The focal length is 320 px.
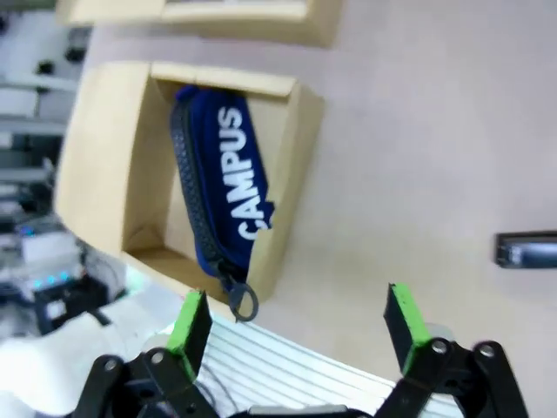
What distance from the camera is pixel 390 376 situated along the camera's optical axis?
0.341m

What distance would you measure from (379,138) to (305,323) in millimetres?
236

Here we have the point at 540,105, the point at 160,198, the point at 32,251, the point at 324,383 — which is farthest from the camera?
the point at 32,251

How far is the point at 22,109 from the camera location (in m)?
1.960

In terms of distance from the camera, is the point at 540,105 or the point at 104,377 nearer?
the point at 104,377

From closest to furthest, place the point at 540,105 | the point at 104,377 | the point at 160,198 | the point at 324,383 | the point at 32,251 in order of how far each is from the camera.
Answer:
the point at 104,377, the point at 540,105, the point at 160,198, the point at 324,383, the point at 32,251

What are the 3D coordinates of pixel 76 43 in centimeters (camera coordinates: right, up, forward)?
(-164.9, 139.0, 192.3)

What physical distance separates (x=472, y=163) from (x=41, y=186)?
242.3cm

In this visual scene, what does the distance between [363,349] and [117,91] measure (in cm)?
44.9

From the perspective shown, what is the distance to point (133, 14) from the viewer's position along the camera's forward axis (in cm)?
31.4

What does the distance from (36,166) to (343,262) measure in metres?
2.246

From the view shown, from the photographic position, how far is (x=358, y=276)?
346 mm

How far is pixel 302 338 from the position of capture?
38.3 centimetres

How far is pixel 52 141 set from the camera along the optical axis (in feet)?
6.233

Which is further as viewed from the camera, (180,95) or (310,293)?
(310,293)

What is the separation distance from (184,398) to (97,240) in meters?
0.376

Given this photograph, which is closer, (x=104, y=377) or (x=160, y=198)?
(x=104, y=377)

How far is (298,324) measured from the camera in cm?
38.3

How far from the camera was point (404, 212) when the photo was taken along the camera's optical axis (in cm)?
31.7

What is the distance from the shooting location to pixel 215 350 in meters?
0.625

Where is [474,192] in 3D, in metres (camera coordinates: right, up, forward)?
(0.203, 0.024, 0.285)

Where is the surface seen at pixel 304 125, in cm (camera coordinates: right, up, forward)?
(2.4, 8.7, 29.8)

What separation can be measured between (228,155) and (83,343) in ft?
1.265
